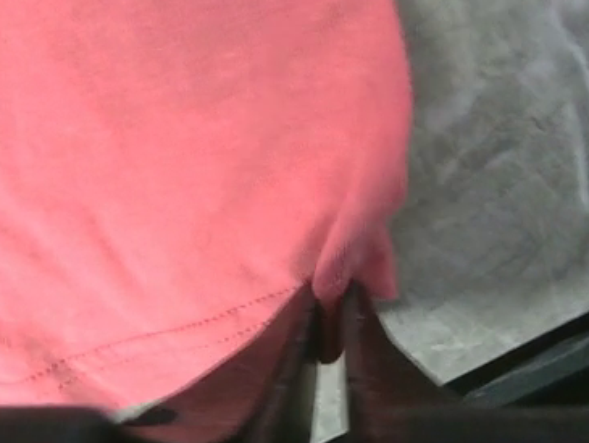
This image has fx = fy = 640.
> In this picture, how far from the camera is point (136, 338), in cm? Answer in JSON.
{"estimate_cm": 16.9}
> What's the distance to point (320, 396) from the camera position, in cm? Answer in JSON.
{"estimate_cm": 16.9}
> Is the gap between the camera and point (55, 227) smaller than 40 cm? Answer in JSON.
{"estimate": true}
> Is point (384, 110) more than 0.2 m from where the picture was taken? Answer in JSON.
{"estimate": false}
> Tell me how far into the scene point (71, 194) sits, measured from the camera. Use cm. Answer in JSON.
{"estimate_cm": 14.8}
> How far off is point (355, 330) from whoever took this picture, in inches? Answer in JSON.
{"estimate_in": 4.4}
